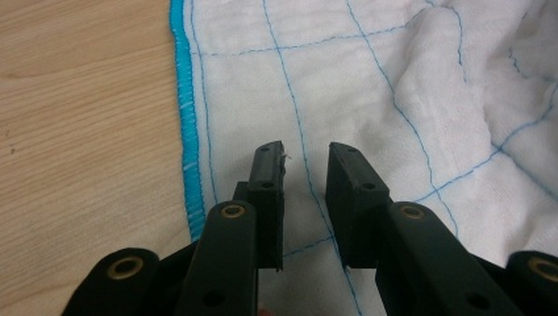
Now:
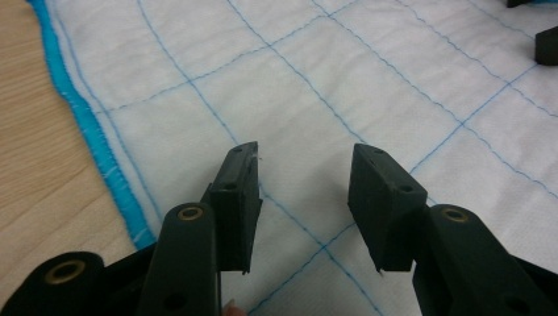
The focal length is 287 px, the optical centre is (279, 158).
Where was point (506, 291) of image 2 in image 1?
on the gripper
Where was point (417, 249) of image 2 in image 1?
on the gripper
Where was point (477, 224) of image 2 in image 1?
on the gripper
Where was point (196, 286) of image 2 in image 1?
on the gripper
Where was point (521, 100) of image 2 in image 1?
out of view
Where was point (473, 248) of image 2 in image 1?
on the gripper
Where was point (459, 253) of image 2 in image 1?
on the gripper
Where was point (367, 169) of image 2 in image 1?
on the gripper
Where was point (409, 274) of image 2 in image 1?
on the gripper
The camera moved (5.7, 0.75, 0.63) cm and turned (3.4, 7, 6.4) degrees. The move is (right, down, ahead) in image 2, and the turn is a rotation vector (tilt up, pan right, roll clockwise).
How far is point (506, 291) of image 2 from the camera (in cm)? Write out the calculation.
Same point in image 1: it moves with the camera, so can't triangulate
Depth by eye ≈ 4.8 cm
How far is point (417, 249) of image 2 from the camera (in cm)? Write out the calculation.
Same point in image 1: it moves with the camera, so can't triangulate
Depth by eye ≈ 7.1 cm
